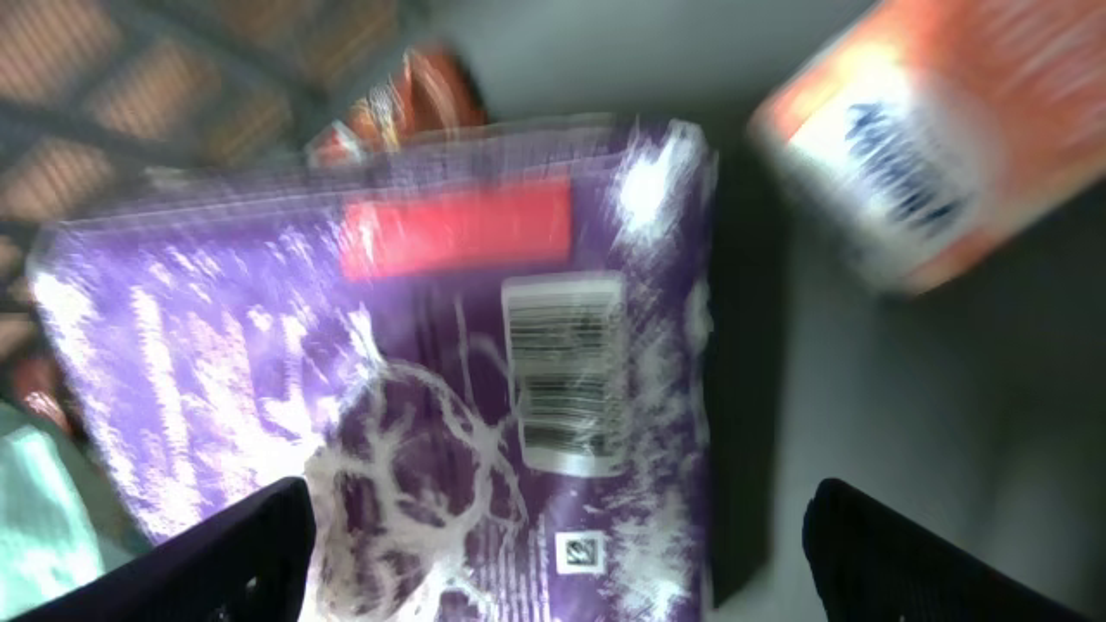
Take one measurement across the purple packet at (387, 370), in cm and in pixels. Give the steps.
True size ~ 11.6 cm
Endpoints: (68, 370), (699, 370)
Size in pixels = 699 - 68 = 631 px
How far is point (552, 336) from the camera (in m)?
0.089
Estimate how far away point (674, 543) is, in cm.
9.7
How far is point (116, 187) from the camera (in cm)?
14.0
